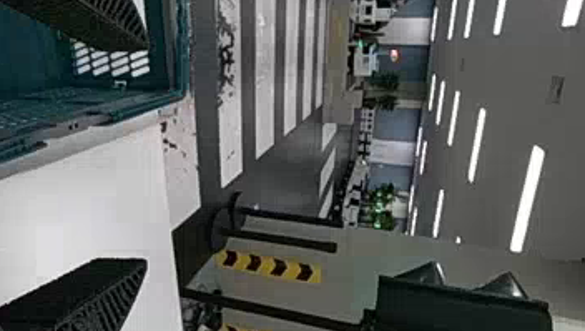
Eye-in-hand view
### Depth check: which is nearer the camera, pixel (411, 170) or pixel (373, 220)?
pixel (373, 220)

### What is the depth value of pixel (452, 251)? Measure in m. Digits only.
2.86

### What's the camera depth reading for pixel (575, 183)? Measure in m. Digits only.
3.00

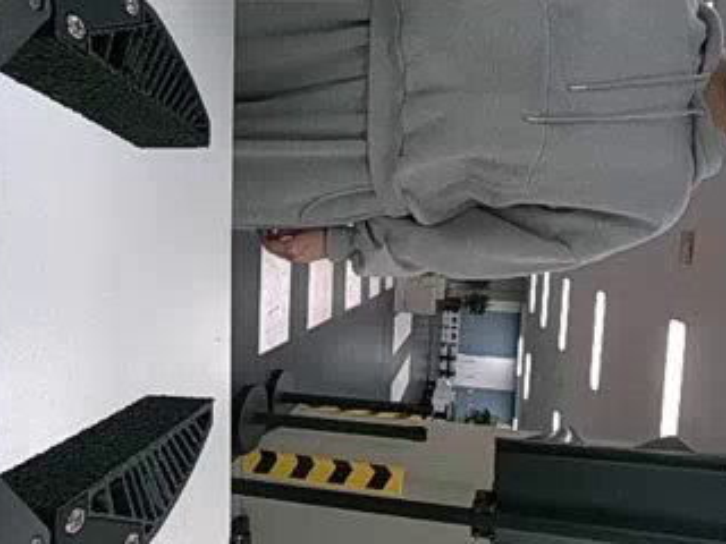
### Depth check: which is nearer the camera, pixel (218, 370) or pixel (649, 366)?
pixel (218, 370)

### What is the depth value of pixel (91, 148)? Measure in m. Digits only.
0.42

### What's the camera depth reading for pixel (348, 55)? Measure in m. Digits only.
0.70

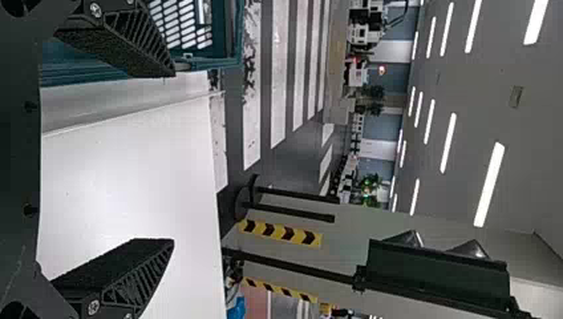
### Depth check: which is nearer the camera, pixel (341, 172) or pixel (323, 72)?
pixel (323, 72)

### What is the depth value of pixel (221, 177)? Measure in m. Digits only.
2.32

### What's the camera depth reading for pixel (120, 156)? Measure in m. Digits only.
0.42

